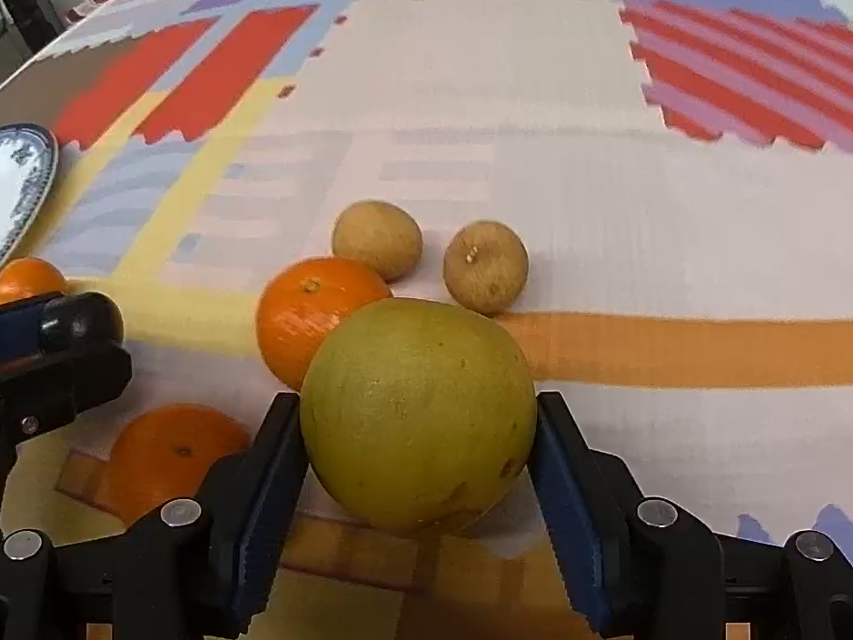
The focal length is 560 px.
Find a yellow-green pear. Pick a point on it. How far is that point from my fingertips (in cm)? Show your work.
Where the fingertips would meet: pixel (422, 411), depth ~ 12.9 cm
Yellow-green pear: pixel (419, 414), depth ~ 9.5 cm
Forward = object depth - fingertip depth = 9.5 - 12.9 = -3.4 cm
Right of the fingertips ~ -0.1 cm
Down from the fingertips ~ -0.9 cm
Total distance = sqrt(forward**2 + right**2 + down**2) = sqrt((-3.4)**2 + (-0.1)**2 + (-0.9)**2) = 3.5 cm
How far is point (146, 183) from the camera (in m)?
0.247
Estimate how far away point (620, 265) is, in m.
0.178
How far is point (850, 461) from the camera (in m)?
0.116
